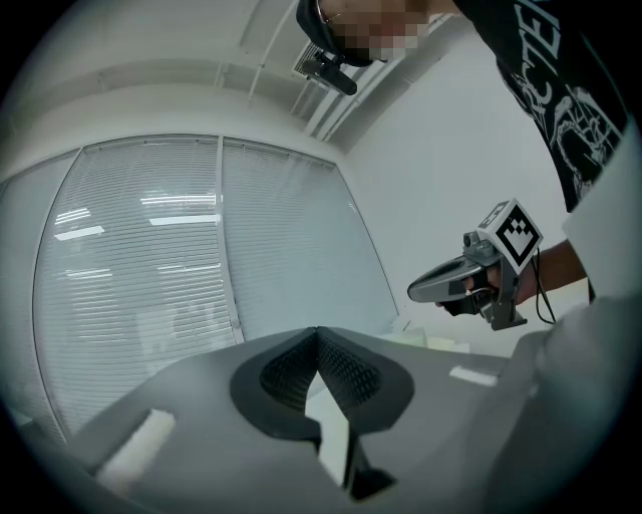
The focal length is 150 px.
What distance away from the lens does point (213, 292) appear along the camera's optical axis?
50.8 cm

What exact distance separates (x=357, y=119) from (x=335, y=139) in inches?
15.29

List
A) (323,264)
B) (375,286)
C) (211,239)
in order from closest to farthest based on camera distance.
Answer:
(211,239), (323,264), (375,286)

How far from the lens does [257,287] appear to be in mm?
624

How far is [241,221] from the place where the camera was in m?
0.688

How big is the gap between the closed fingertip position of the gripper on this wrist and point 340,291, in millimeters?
774

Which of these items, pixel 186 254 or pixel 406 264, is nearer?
pixel 186 254

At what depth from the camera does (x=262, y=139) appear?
3.218ft

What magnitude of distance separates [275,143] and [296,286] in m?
1.125

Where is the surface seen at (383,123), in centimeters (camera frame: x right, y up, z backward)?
(68.9, 146.8, -127.5)

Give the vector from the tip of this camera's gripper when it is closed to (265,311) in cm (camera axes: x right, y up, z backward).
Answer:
(-24.6, -18.0, -49.6)

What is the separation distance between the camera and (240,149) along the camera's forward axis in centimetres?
84.5

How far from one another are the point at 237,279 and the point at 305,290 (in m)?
0.326

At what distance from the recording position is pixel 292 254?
78.2cm

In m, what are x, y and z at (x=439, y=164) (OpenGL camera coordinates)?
(0.967, 0.759, -0.929)

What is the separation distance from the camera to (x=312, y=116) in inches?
47.76

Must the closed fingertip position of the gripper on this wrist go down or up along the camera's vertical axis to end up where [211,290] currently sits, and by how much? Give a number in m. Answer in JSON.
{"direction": "down", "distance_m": 0.077}

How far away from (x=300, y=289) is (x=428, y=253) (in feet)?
3.224

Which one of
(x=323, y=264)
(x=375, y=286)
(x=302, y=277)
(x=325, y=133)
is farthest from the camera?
(x=325, y=133)

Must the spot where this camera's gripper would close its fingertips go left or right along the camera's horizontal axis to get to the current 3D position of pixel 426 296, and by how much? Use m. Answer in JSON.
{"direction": "right", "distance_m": 0.128}

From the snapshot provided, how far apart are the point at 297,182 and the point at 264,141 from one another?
0.451m

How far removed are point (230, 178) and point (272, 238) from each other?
0.445m

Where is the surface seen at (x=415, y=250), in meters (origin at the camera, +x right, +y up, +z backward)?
(0.751, 0.053, -1.087)

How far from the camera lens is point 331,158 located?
1.434m

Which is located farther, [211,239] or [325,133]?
[325,133]

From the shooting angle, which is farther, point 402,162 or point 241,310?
point 402,162

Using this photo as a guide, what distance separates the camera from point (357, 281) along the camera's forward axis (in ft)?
3.192
